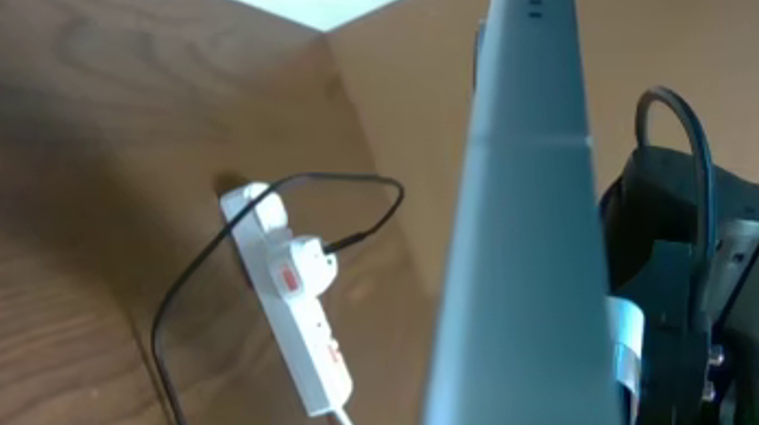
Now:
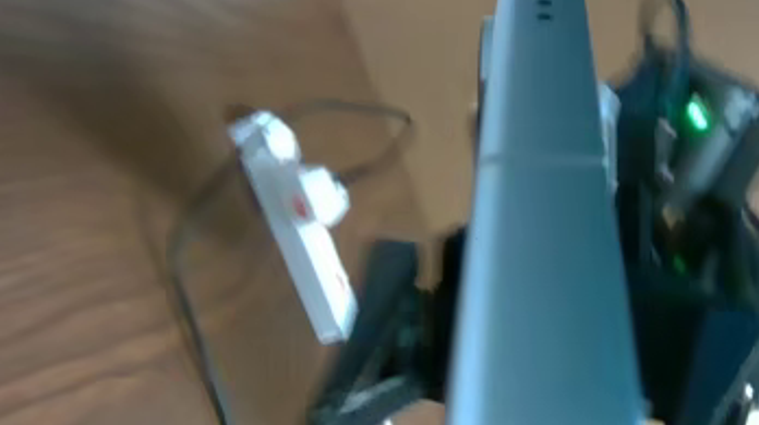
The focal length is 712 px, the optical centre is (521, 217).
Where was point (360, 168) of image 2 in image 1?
[354, 237]
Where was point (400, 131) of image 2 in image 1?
[396, 199]
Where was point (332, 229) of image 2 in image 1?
[323, 298]
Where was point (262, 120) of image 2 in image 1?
[254, 191]
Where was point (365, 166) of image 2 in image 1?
[359, 235]
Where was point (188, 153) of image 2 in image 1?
[175, 227]
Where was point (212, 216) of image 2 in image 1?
[198, 291]
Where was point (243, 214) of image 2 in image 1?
[231, 287]
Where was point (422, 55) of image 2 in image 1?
[418, 118]
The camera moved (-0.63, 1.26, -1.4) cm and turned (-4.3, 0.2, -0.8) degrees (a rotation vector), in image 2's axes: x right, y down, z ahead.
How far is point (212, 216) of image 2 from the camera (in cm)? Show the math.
Match in image 1: (198, 291)
Lens distortion: small
With the camera's turn undone = (198, 291) rotated by (4.3, -0.2, 0.8) degrees = (196, 233)
Parallax in y = 233 - 216 = 17 px
Pixels from centre = 233 - 217 = 16 px
Depth = (focal length * move down - pixels from centre * move ahead) / parallax = (712 * 1.26 - 16 * (-1.4)) / 17 = (897.12 - (-22.4)) / 17 = 919.52 / 17 = 54.1 cm
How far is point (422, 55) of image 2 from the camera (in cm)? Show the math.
Match in image 1: (418, 118)
Lens distortion: small
With the camera's turn undone = (418, 118) rotated by (4.3, -0.2, 0.8) degrees = (416, 61)
Parallax in x = 416 - 422 = -6 px, too small to triangulate
Depth: about 102.2 cm
